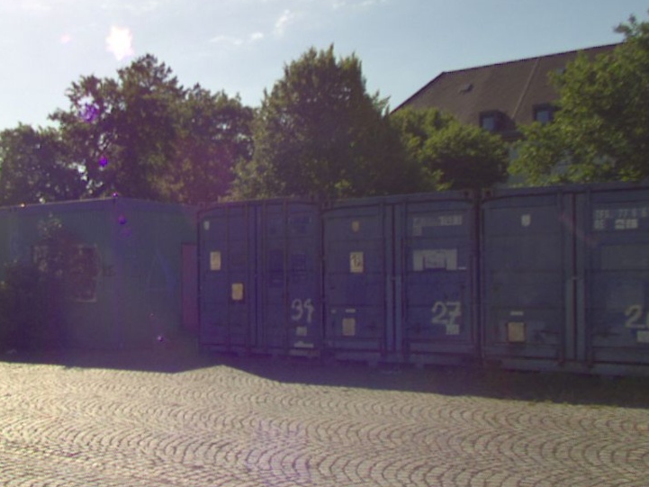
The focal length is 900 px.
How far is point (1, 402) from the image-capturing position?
408 inches

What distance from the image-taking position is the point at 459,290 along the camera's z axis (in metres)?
13.7

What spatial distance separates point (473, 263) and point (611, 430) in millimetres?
5089

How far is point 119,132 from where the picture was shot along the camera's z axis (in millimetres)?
47074

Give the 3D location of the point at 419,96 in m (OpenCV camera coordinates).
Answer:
(7.88, -12.40, 82.40)

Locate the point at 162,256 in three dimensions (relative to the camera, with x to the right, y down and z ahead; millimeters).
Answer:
(-3404, 243, 18684)

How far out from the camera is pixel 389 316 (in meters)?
14.2

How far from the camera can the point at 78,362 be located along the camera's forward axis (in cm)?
1483

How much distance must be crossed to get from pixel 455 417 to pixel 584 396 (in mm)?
2288

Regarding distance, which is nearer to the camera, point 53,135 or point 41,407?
point 41,407

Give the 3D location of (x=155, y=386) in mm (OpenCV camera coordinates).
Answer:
(-2221, 1843, 11680)

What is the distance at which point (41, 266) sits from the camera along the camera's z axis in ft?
57.3

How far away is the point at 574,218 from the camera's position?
42.6ft

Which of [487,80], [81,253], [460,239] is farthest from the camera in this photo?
[487,80]

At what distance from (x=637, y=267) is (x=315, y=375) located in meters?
4.34

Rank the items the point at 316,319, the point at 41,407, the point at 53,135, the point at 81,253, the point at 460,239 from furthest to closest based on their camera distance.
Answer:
the point at 53,135
the point at 81,253
the point at 316,319
the point at 460,239
the point at 41,407

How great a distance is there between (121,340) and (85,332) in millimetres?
900

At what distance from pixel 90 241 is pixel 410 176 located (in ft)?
90.0

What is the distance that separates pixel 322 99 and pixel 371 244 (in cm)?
3068

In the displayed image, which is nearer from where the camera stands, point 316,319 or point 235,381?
point 235,381

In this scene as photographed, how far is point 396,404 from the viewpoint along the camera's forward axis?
10.3m

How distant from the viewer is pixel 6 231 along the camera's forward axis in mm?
18808

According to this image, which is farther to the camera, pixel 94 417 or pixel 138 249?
pixel 138 249
